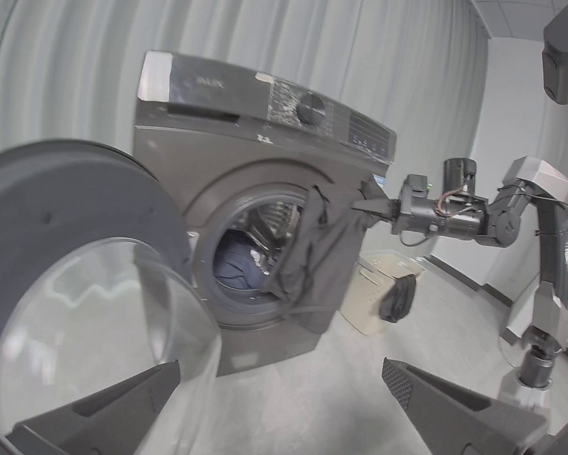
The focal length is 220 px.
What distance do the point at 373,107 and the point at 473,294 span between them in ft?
6.914

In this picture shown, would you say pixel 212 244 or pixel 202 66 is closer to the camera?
pixel 202 66

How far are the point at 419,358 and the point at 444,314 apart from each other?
65.8 cm

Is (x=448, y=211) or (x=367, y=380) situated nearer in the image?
(x=448, y=211)

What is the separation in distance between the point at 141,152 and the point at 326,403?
0.873m

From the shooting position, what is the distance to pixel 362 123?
1.528ft

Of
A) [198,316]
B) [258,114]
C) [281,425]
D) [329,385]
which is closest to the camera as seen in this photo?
[198,316]

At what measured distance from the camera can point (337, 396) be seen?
24.30 inches

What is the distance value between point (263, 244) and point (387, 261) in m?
0.812

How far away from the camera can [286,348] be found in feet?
2.257

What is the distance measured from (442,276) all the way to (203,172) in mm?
2601

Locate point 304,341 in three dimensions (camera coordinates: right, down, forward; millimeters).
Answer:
(78, 421, 722)

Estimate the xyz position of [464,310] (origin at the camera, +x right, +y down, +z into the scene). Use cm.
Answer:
(154.8, 65.1, 140.6)

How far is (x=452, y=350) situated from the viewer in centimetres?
92.8

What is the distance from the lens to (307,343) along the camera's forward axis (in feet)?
2.404

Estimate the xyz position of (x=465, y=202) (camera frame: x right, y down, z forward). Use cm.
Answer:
(29.6, -5.0, 29.1)

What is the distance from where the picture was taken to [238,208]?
41.8 centimetres

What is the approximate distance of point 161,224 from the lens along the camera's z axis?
251 mm

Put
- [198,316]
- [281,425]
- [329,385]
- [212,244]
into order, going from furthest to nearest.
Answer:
1. [329,385]
2. [281,425]
3. [212,244]
4. [198,316]

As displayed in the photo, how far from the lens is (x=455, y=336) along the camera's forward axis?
105.4cm

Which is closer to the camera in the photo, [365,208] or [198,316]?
[198,316]

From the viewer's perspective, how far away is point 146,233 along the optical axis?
0.222 m

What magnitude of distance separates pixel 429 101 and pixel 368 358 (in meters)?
1.745
